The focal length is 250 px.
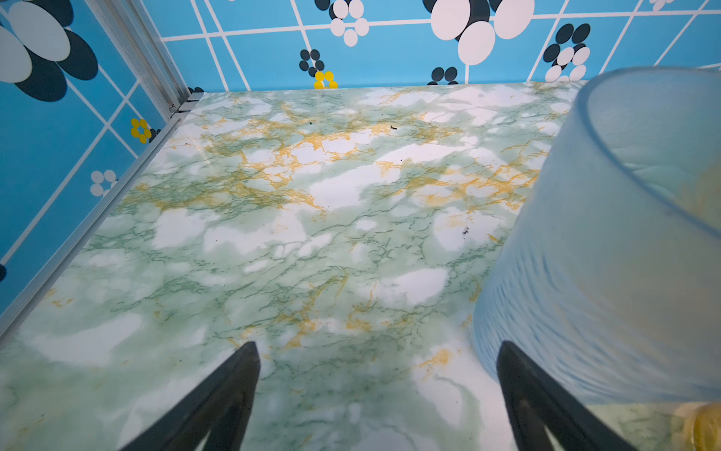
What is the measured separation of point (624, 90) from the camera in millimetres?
84

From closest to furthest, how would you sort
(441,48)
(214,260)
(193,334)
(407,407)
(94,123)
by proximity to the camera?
(407,407), (193,334), (214,260), (94,123), (441,48)

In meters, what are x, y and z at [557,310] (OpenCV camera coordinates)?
(0.059, 0.031, 0.082)

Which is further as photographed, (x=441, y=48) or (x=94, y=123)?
(x=441, y=48)

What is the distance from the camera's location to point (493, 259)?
0.648ft

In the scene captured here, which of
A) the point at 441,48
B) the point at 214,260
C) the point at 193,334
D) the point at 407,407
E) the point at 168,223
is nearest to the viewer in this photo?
the point at 407,407

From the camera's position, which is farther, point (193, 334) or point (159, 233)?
point (159, 233)

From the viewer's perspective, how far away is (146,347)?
161 mm

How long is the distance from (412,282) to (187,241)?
0.619 feet

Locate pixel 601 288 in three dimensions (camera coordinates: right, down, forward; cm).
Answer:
(5.8, 1.9, 6.5)

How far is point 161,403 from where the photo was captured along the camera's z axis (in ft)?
0.470

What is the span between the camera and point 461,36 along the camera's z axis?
37.7cm

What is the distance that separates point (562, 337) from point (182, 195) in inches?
11.85

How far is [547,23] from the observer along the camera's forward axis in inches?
14.62

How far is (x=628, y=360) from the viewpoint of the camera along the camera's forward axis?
0.230 ft

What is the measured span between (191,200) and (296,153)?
0.109 m

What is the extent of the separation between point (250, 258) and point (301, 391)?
3.95 inches

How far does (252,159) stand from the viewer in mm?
276

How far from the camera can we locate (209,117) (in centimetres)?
33.0

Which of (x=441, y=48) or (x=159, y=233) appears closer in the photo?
(x=159, y=233)

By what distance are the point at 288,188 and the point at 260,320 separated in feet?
0.390

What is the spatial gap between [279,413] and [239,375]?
0.081 m

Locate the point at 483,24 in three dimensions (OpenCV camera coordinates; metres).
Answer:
(0.156, -0.252, 0.369)
